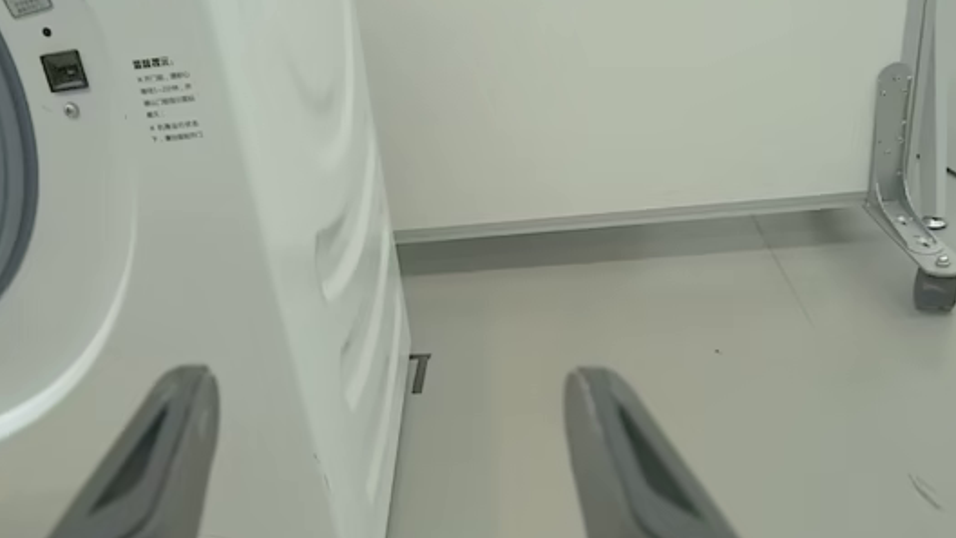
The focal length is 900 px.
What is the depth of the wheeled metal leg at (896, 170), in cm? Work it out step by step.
Physical size: about 23.9 cm
Opposite edges: (876, 93), (935, 310)
Size in pixels = sqrt((935 - 876)^2 + (310 - 93)^2) = 225 px
Distance = focal length * physical size / size in pixels = 900 * 23.9 / 225 = 95.6 cm
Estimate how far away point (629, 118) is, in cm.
98.5
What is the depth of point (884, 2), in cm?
89.1
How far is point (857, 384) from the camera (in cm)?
80.7
